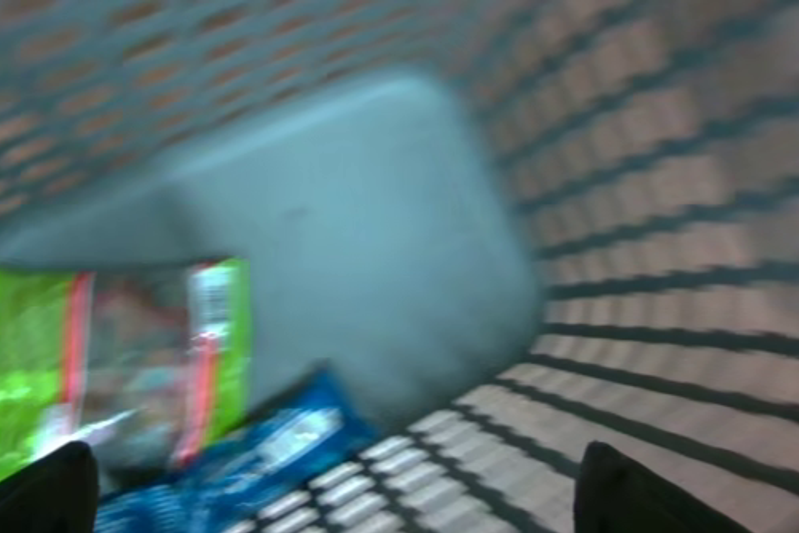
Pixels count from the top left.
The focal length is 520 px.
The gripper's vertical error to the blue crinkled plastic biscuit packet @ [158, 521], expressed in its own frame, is 17.5 cm down.
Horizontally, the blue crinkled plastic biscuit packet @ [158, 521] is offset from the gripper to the left.
